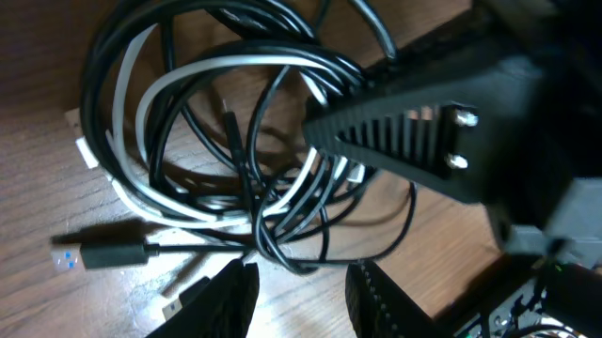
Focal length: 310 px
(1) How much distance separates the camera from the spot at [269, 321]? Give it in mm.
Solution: Maybe 212 mm.
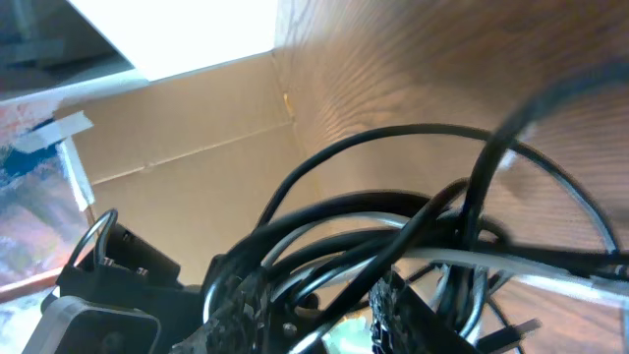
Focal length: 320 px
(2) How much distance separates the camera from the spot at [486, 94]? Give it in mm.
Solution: Maybe 211 mm.
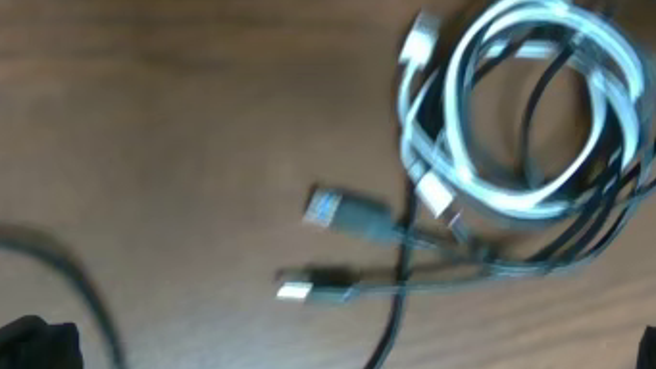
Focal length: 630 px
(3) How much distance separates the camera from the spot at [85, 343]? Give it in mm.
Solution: Maybe 266 mm.
